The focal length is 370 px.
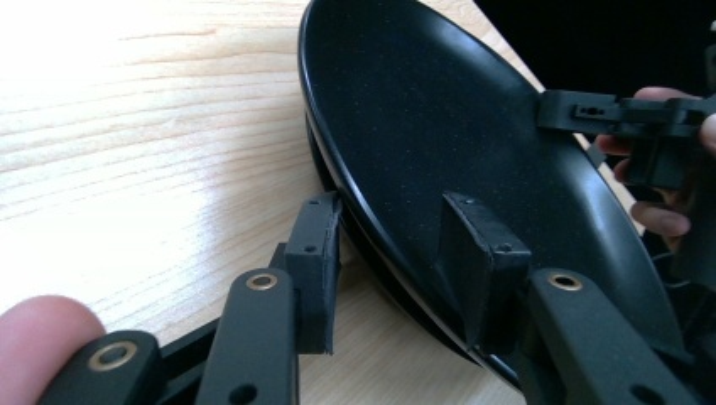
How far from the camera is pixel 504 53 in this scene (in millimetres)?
381

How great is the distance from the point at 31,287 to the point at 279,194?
85 millimetres

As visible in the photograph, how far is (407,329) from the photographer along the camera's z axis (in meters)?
0.158

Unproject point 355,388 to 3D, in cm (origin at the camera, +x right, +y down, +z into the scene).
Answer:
(-0.1, 6.9, 13.5)

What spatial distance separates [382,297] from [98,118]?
5.14 inches

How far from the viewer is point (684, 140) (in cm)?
21.1

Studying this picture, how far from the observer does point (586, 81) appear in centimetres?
48.8

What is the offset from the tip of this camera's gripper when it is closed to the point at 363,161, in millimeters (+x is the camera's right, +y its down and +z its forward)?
(-7, -25, 42)

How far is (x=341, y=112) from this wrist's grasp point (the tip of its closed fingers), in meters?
0.069

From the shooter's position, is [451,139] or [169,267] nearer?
[169,267]

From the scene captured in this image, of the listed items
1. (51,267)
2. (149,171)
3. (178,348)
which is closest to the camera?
(178,348)

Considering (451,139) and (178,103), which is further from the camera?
(451,139)

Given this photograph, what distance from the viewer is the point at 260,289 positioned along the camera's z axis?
67 millimetres

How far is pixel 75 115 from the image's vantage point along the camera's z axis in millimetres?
129

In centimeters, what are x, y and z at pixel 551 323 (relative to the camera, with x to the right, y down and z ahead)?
(3.2, 2.0, 6.1)

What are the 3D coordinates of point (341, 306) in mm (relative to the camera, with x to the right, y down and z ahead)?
(-7, 42, 148)

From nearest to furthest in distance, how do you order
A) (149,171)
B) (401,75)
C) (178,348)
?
(178,348)
(149,171)
(401,75)

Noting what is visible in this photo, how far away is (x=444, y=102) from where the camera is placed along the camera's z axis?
0.708 ft

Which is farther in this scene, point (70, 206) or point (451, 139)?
point (451, 139)

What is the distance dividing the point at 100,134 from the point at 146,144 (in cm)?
1.5

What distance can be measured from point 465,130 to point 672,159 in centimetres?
12.4

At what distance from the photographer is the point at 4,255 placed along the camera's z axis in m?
0.101

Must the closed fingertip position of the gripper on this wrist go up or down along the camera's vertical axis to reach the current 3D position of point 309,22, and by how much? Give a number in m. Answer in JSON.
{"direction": "up", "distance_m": 0.079}

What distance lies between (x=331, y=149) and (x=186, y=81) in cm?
9.7

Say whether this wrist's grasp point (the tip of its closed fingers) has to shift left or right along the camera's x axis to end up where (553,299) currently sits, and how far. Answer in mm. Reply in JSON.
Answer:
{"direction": "right", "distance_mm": 25}

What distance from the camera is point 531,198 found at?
20.9 cm

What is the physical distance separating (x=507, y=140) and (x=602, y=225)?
73mm
